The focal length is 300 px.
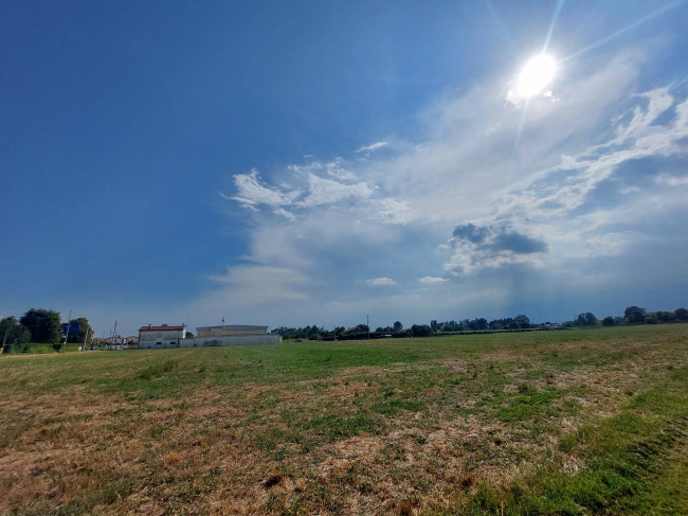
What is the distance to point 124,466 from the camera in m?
7.35

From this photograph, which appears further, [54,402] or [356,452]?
[54,402]

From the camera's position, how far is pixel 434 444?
788 cm

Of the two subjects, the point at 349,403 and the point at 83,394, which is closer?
the point at 349,403

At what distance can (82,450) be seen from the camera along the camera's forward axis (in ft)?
28.1

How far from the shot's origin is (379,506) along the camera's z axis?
531cm

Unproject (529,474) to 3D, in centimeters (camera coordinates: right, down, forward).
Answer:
(377, 439, 600)

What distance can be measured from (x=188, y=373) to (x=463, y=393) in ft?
69.9

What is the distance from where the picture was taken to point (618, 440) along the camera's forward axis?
23.3ft

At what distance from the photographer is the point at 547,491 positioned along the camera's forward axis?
17.5 ft

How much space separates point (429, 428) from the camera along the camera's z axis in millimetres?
9141

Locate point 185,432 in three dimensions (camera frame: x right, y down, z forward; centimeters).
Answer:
(-520, 574, 972)

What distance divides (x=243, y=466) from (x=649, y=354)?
33331 mm

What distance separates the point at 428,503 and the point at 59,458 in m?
9.75

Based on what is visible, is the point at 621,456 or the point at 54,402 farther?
the point at 54,402

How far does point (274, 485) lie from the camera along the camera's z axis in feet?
20.0

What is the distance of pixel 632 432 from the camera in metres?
7.51

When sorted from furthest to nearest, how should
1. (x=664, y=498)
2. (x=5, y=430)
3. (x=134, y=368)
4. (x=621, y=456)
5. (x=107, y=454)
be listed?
1. (x=134, y=368)
2. (x=5, y=430)
3. (x=107, y=454)
4. (x=621, y=456)
5. (x=664, y=498)

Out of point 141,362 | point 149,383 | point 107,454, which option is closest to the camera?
point 107,454

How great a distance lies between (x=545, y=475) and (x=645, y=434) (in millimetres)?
3711

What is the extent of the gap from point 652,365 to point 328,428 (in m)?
22.5

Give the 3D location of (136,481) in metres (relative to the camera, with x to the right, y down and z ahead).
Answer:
(-4.60, 4.94, 6.54)

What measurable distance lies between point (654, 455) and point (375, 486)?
19.9ft
